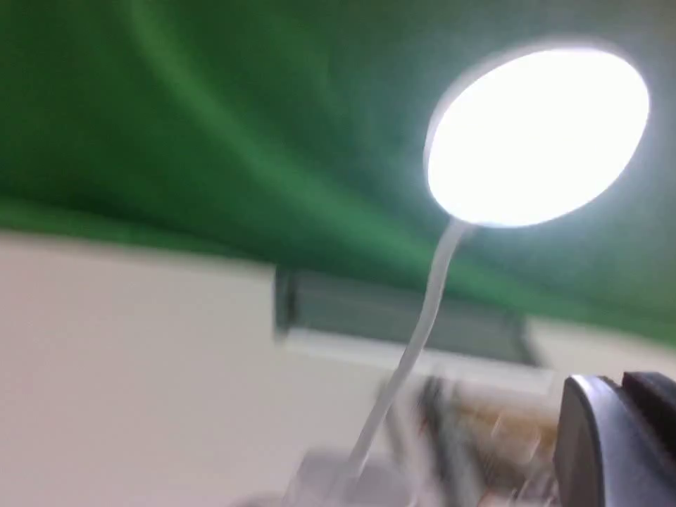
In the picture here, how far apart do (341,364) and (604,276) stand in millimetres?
351

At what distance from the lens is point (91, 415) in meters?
0.454

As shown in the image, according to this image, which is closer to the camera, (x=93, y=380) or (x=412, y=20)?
(x=93, y=380)

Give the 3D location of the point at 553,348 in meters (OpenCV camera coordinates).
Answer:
(0.241, 0.106, 0.698)

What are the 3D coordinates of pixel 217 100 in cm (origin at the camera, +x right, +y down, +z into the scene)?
(-11.0, -14.0, 59.3)

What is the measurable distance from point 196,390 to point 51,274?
18.0 centimetres

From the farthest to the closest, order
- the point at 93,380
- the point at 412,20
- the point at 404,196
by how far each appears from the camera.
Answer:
the point at 404,196 > the point at 412,20 > the point at 93,380

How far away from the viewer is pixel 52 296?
54.9 centimetres

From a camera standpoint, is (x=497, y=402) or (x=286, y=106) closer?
(x=497, y=402)

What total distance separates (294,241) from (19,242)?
252 mm

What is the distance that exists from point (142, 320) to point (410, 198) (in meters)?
0.282

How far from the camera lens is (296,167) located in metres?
0.626

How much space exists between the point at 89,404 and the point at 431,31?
0.413 meters

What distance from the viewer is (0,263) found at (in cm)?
56.7

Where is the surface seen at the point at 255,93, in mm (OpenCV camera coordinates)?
(-75, -146, 589)

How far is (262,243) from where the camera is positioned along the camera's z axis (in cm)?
66.0

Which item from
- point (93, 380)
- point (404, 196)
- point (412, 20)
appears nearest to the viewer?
point (93, 380)

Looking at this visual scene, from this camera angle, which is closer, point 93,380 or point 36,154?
point 93,380

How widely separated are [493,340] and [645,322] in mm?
229

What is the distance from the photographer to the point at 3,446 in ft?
1.359

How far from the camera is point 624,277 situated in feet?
2.397

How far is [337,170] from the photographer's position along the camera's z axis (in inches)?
24.73

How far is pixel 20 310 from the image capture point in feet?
1.720
